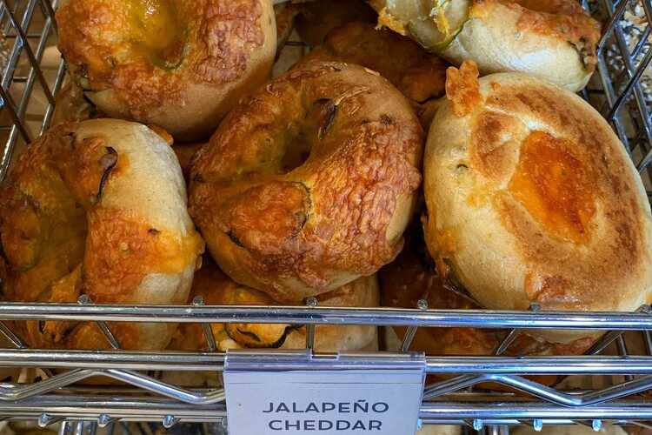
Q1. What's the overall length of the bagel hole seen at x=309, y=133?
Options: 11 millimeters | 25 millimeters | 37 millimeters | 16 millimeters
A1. 37 millimeters

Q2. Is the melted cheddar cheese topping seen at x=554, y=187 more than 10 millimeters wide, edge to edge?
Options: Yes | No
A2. Yes

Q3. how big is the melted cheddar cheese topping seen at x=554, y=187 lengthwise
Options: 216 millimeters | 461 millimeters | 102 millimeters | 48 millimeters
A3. 48 millimeters

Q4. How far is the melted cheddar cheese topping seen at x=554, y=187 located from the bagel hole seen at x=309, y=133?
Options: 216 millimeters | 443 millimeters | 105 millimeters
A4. 105 millimeters

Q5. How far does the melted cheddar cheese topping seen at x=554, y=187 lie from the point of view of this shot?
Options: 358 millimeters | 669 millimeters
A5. 358 millimeters

